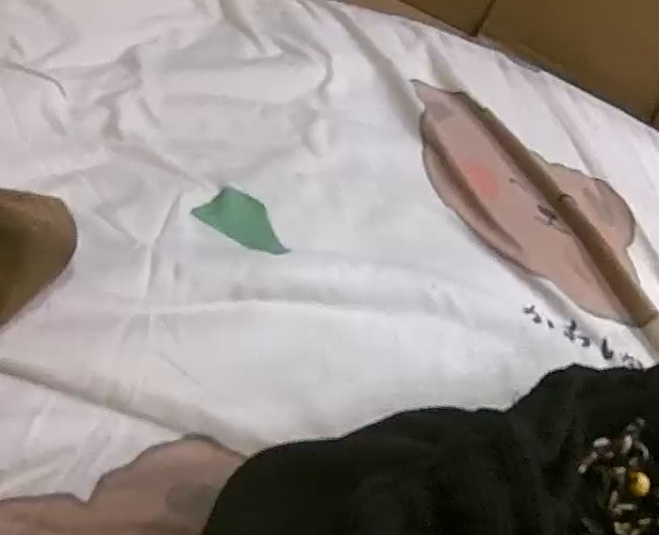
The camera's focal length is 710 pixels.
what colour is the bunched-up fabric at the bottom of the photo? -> the bunched-up fabric is black.
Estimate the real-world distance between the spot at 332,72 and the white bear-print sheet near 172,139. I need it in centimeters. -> 15.3cm
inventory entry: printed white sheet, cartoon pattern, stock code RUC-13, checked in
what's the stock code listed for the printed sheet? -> the stock code for the printed sheet is RUC-13.
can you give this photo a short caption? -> odds and ends on a printed white sheet
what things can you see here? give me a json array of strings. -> ["white sheet with cartoon print", "small green leaf-shaped piece", "thin brown stick", "black fabric", "cluster of small bead-like bits", "rounded brown object"]
